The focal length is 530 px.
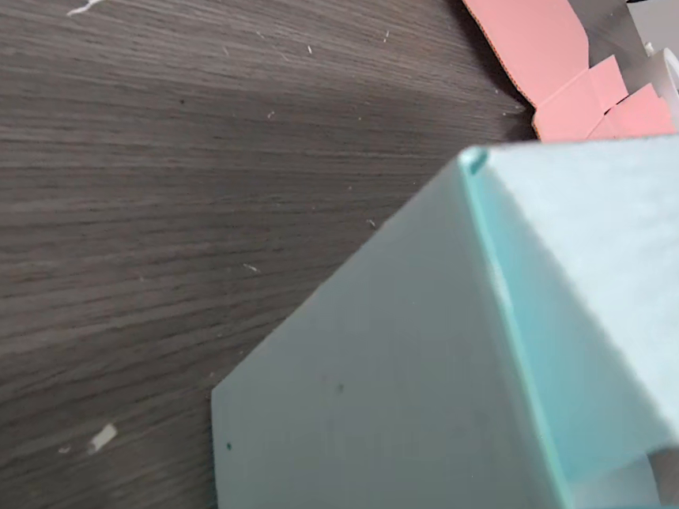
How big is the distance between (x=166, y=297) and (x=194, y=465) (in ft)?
0.136

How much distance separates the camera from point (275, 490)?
4.26 inches

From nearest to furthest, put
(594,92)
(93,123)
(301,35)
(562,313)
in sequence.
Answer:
1. (562,313)
2. (93,123)
3. (301,35)
4. (594,92)

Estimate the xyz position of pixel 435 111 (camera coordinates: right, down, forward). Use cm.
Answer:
(4.8, -6.6, 26.8)

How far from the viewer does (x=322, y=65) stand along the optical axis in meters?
0.218

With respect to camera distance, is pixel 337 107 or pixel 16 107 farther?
pixel 337 107

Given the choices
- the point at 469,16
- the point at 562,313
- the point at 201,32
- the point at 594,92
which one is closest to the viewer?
the point at 562,313

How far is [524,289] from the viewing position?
62 millimetres

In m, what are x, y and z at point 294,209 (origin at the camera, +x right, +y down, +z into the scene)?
(-0.015, -0.014, 0.183)

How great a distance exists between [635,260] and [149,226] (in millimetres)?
119

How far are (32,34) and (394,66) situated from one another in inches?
6.22

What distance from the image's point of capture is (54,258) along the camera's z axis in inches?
4.98

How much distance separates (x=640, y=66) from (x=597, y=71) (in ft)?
0.318

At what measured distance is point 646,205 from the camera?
0.258 ft

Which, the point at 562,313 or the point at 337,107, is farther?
the point at 337,107

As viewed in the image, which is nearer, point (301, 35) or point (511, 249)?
point (511, 249)

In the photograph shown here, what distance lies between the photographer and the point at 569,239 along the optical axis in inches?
2.50

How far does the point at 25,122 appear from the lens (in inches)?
5.22

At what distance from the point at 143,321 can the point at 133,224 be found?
0.025 metres

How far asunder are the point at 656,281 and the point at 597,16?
1.866 feet

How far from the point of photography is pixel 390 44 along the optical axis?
26.0 centimetres

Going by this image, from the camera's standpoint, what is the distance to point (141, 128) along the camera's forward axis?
153 mm

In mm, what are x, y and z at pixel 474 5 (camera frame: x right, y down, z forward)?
(81, -139, 325)
